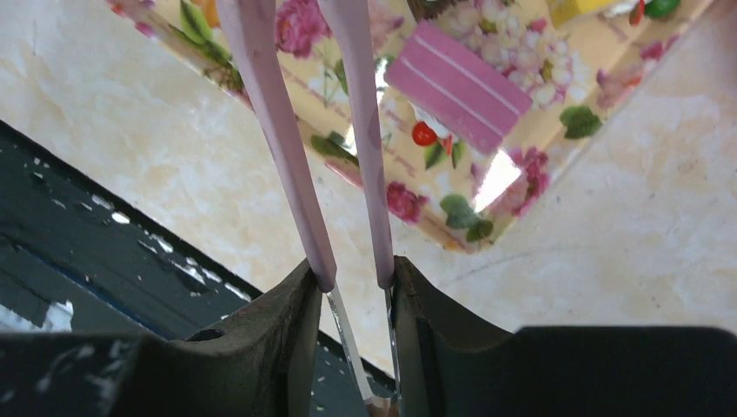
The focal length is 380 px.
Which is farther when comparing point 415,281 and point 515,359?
point 415,281

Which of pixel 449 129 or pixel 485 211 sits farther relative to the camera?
pixel 485 211

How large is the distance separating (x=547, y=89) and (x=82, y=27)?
268mm

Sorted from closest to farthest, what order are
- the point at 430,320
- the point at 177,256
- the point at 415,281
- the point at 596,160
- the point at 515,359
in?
the point at 515,359 < the point at 430,320 < the point at 415,281 < the point at 596,160 < the point at 177,256

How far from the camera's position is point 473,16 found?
7.58 inches

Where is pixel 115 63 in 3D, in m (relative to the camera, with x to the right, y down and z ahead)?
(-0.152, -0.088, 0.223)

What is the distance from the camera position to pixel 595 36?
0.19 metres

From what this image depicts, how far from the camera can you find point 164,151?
23.3 cm

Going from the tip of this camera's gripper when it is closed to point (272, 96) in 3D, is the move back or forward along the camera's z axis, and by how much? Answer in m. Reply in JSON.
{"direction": "back", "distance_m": 0.059}

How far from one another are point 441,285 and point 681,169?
148 mm

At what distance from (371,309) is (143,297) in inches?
6.20

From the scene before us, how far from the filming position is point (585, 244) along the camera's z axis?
22.0cm

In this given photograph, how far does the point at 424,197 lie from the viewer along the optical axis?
22.0cm

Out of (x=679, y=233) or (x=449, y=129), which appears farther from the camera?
(x=679, y=233)

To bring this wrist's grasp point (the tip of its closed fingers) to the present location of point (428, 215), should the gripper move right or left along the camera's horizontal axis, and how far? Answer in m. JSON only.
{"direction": "right", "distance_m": 0.039}

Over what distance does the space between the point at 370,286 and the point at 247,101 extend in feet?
0.43

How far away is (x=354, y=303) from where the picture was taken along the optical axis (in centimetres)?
24.5

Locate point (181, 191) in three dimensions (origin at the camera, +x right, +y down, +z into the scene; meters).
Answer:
(-0.120, -0.012, 0.238)

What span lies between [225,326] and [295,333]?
16 mm

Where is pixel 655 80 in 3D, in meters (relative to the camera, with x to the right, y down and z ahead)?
(0.151, -0.069, 0.195)

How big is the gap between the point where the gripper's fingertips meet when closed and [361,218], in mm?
83

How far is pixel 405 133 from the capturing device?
211 millimetres

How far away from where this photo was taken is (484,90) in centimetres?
17.5

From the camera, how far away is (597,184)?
21.1 centimetres

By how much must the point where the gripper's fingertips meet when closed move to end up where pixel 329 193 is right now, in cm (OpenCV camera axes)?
(-2.0, -3.1, 7.9)

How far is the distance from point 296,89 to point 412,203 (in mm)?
92

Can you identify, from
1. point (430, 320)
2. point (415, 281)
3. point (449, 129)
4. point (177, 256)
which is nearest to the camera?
point (430, 320)
